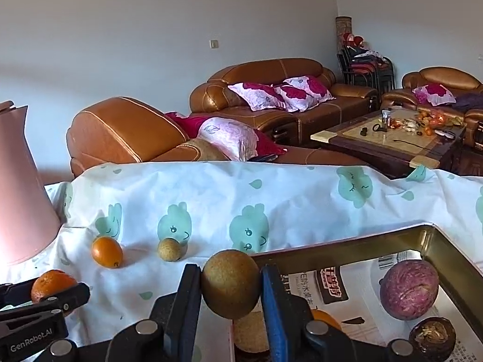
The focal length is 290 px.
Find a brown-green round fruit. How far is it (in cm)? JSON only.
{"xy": [231, 280], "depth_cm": 10.9}
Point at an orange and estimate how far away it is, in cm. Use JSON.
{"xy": [107, 253], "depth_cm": 29.3}
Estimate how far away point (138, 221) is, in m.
0.346
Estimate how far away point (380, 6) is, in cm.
306.9
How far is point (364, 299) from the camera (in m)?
0.217
